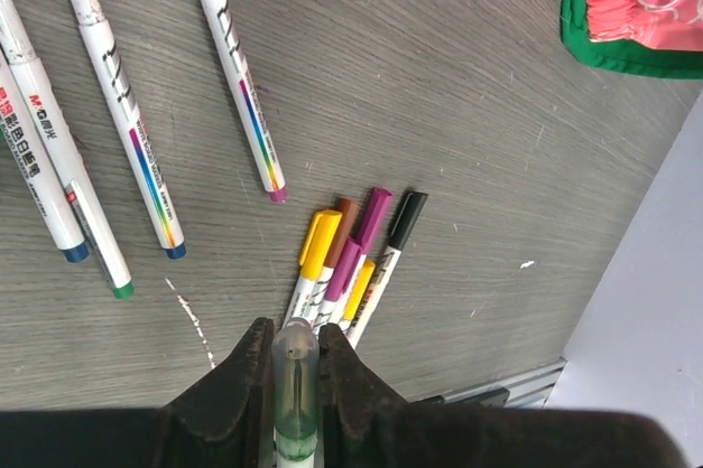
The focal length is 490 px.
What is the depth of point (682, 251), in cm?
64.4
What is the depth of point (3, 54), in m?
0.151
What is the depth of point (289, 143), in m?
0.244
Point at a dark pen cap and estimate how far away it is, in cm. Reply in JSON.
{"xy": [414, 198], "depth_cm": 31.7}
